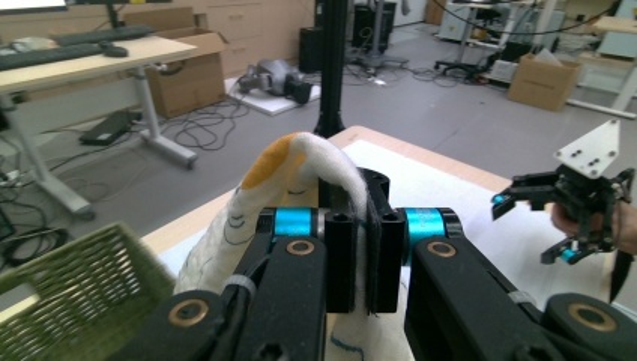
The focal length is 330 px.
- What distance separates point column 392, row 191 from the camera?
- 62 cm
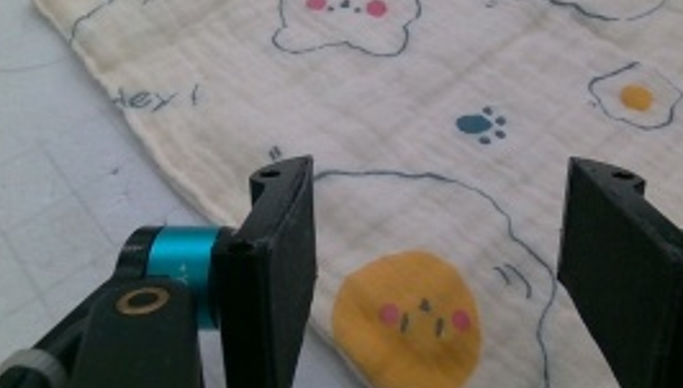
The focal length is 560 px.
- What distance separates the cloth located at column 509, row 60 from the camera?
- 19 cm
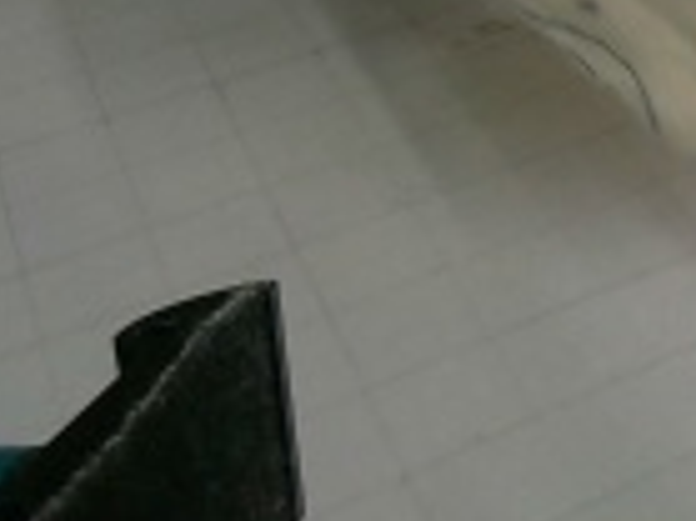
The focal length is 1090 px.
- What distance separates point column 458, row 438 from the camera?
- 18 cm
